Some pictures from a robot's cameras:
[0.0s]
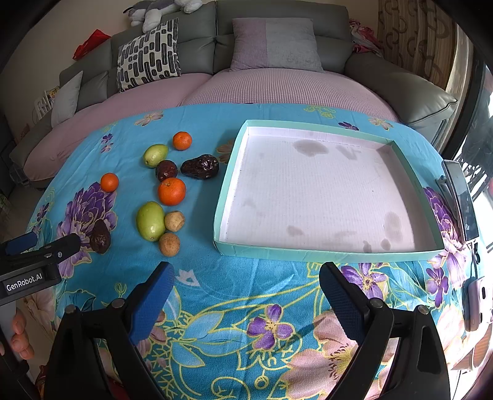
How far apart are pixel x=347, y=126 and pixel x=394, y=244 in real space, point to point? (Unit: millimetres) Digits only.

273

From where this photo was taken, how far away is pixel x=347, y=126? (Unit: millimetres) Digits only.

333

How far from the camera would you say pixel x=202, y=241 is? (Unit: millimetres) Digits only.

206

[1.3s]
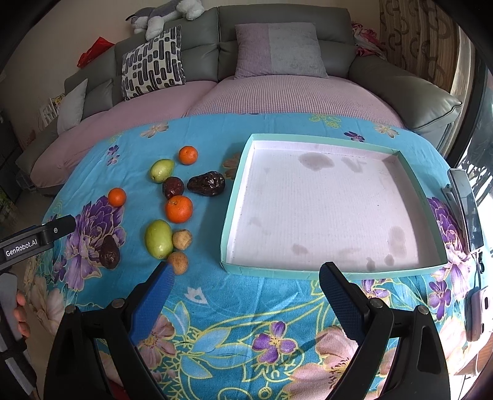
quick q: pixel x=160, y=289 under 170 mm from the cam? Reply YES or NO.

YES.

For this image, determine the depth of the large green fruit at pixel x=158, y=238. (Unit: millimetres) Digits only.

204

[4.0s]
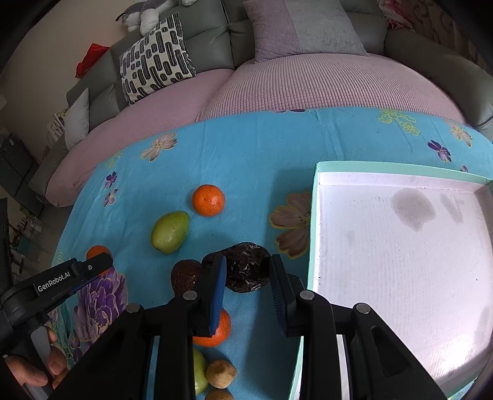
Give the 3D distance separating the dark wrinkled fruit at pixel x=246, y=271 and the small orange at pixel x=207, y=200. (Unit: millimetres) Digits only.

99

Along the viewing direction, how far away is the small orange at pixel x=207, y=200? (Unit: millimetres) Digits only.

192

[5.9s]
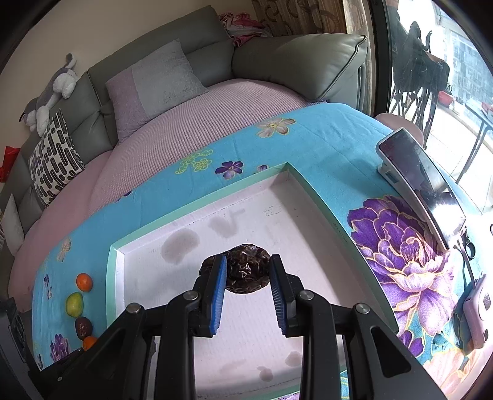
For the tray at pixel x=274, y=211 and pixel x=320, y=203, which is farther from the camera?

tray at pixel x=274, y=211

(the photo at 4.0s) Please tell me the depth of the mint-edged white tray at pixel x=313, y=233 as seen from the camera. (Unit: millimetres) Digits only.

132

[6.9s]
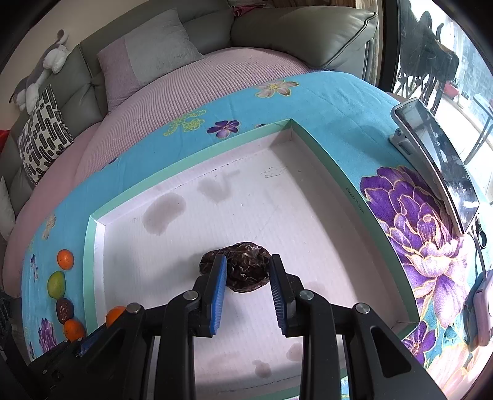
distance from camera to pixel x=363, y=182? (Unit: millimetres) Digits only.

159

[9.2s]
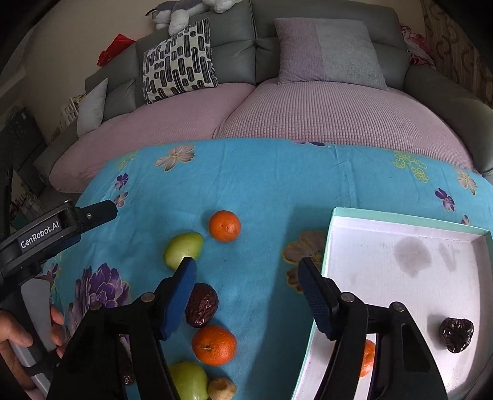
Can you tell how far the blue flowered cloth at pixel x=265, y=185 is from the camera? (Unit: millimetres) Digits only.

251

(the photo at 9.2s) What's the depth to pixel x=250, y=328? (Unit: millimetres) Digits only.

148

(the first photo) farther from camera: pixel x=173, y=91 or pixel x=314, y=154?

pixel x=173, y=91

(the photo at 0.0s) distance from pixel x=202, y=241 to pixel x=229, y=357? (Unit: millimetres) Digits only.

127

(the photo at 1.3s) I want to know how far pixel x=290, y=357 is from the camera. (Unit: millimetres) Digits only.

135

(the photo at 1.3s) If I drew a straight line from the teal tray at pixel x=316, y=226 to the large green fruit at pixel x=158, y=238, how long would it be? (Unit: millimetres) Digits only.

189

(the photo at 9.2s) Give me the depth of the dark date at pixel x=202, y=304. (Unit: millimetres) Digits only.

146

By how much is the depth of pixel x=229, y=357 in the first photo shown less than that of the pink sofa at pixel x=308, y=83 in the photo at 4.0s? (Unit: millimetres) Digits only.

185

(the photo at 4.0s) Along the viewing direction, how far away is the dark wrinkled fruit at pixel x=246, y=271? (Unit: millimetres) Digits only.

115

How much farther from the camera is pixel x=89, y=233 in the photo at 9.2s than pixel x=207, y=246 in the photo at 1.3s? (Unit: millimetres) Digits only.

43

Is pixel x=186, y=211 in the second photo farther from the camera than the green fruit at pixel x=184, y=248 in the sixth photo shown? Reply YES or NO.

YES.

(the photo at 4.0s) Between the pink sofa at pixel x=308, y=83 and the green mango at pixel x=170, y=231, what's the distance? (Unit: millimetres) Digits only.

383

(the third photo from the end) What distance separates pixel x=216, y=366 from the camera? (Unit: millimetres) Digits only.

138

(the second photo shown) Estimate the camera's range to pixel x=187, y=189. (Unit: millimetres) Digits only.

283

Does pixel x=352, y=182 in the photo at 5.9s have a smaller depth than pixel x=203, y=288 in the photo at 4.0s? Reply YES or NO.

NO.

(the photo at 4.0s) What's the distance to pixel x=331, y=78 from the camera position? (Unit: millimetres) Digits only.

304

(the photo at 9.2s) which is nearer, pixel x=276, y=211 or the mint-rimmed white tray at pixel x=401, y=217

mint-rimmed white tray at pixel x=401, y=217

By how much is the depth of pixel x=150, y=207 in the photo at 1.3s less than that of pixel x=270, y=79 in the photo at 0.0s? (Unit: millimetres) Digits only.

237

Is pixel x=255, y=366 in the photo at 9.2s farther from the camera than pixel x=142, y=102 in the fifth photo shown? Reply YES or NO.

NO.

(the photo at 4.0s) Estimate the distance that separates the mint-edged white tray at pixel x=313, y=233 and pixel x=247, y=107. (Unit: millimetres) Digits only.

313

